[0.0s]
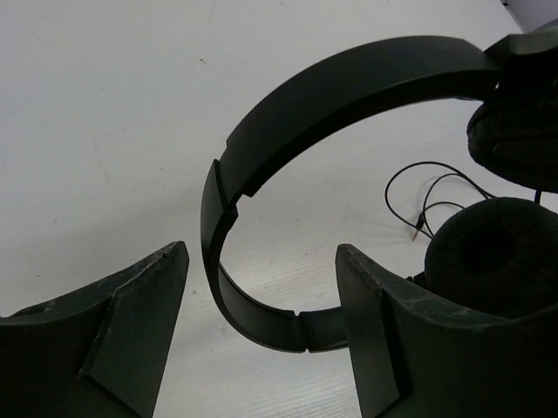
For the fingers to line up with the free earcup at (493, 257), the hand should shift 11.8 centimetres right.
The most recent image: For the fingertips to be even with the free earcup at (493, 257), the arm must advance 1.1 centimetres.
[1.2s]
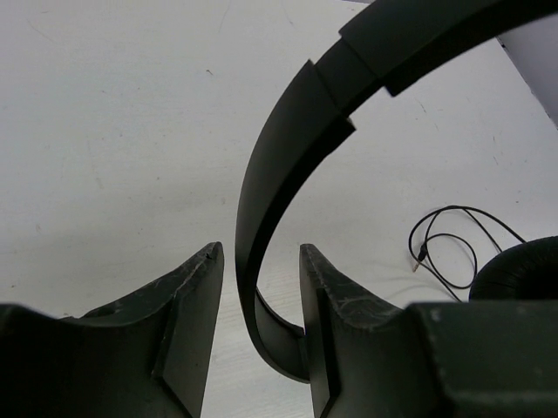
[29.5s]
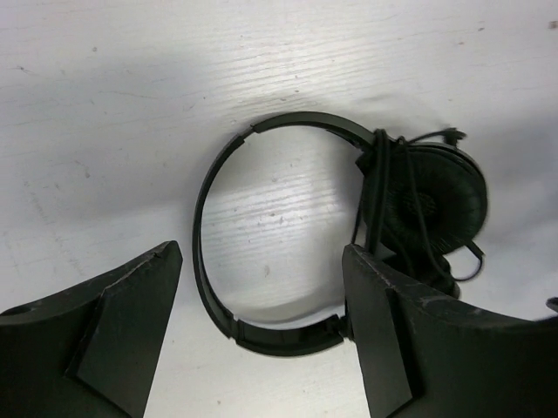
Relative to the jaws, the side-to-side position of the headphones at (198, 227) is 4.0 centimetres left.
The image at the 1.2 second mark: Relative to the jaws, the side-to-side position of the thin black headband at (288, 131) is 0.9 centimetres right.
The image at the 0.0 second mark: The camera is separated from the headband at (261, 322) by 18.1 centimetres.
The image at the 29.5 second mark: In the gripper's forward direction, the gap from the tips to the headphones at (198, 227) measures 4.3 centimetres.
